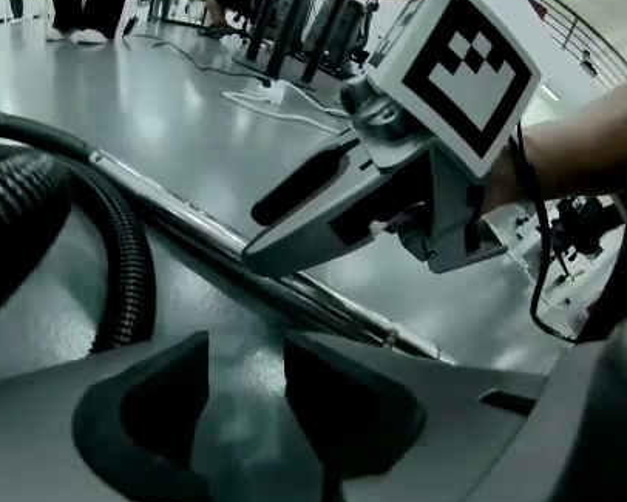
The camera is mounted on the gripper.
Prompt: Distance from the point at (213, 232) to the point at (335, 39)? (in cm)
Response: Approximately 349.9 cm.

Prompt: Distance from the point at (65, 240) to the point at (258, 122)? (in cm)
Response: Approximately 49.6 cm.

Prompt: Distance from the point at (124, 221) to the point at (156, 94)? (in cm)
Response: Approximately 44.9 cm.

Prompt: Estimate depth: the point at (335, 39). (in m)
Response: The point at (335, 39) sits about 2.401 m away.

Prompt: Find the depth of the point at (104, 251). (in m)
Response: Its depth is about 0.161 m.

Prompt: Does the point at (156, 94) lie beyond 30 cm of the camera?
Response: yes

